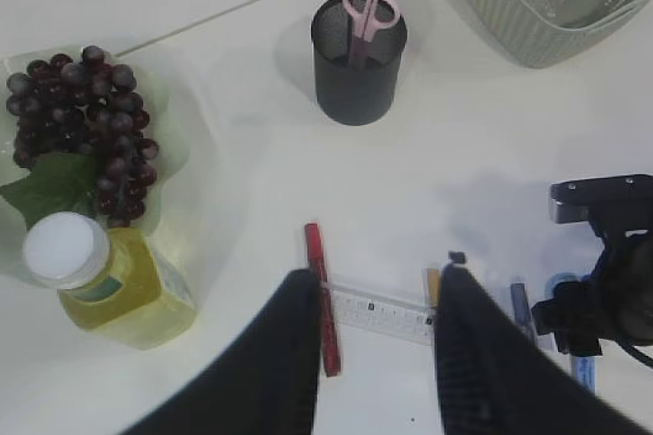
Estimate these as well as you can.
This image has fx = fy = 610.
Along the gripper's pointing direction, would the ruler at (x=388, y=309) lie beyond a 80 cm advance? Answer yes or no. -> No
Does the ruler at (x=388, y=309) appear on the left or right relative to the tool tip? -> Right
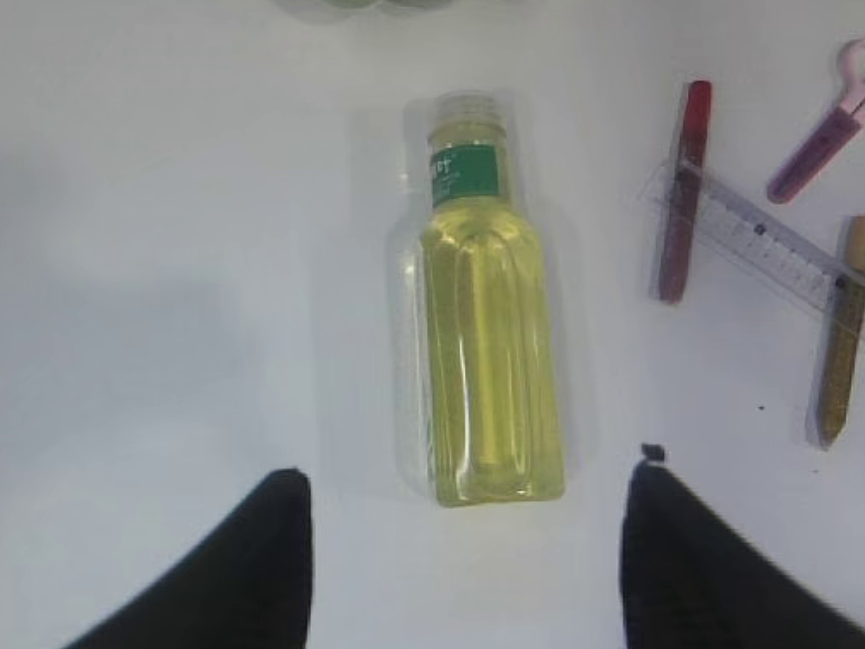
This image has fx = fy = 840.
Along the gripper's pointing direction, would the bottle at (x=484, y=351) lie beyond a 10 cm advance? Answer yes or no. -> Yes
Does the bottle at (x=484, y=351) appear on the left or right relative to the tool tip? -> Right
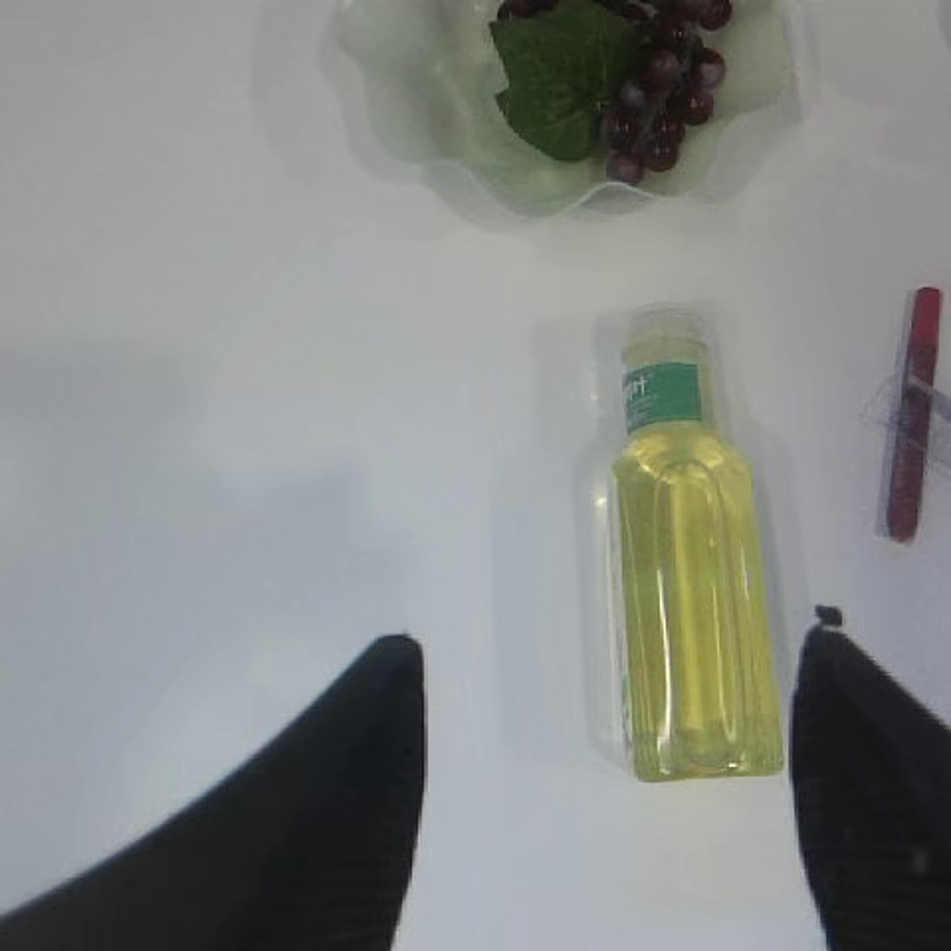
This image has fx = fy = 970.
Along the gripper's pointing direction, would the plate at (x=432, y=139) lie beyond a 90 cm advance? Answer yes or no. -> No
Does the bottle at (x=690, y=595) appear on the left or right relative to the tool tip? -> Right
